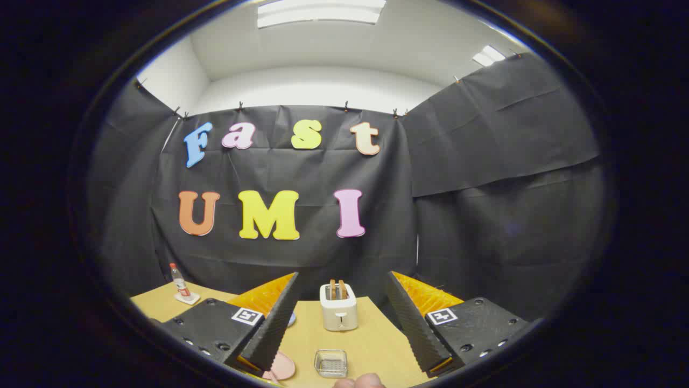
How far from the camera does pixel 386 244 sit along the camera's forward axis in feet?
3.203

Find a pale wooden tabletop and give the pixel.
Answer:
[371, 334]

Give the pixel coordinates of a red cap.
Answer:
(172,265)

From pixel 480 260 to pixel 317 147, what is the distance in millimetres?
1120

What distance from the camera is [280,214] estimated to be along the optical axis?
856 millimetres

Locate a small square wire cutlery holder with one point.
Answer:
(330, 362)

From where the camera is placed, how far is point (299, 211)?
2.905 feet

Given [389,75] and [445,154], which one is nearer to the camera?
[445,154]

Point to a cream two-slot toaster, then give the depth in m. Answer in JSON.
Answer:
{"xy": [338, 307], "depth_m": 0.446}

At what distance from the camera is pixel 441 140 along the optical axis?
82.4 centimetres

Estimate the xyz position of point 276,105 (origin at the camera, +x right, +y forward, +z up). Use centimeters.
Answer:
(-52.4, 99.7, 75.4)

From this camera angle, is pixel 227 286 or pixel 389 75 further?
pixel 389 75

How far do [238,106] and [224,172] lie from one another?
69.0cm

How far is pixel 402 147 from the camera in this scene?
3.707 feet

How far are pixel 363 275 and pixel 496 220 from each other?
2.571ft

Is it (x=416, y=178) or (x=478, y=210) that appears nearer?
(x=478, y=210)

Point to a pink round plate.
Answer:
[283, 366]

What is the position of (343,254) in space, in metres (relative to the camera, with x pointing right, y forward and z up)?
(-0.034, 0.903, -0.354)

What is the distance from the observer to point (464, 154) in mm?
679

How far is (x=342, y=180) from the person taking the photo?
0.992 metres

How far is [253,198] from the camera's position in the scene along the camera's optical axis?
83.2cm

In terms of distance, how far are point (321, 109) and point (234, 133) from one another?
64.5 centimetres
